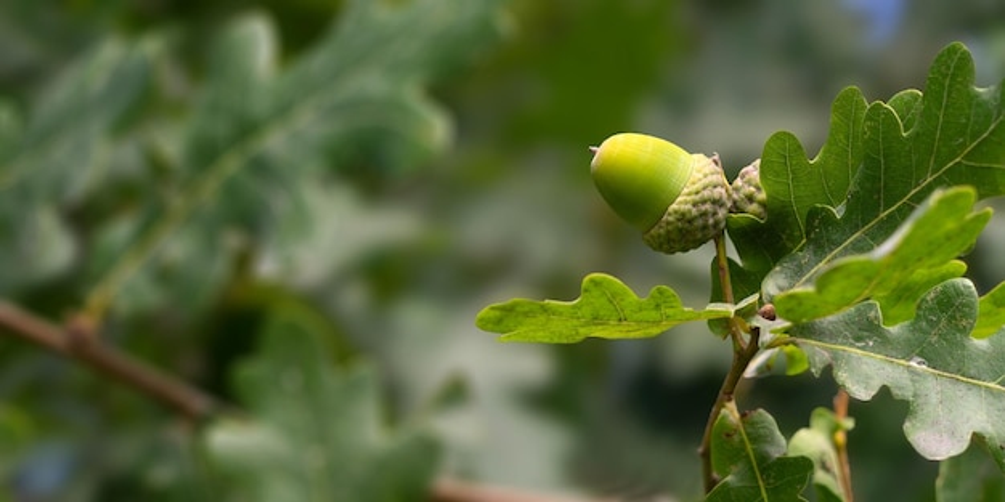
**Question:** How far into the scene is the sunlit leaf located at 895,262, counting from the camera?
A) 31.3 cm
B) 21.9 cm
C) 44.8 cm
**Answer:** A

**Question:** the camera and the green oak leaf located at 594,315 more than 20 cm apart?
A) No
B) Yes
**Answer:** B

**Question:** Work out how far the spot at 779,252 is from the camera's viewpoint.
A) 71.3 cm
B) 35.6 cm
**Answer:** B

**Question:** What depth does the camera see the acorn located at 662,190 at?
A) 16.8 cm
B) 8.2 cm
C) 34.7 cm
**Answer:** C

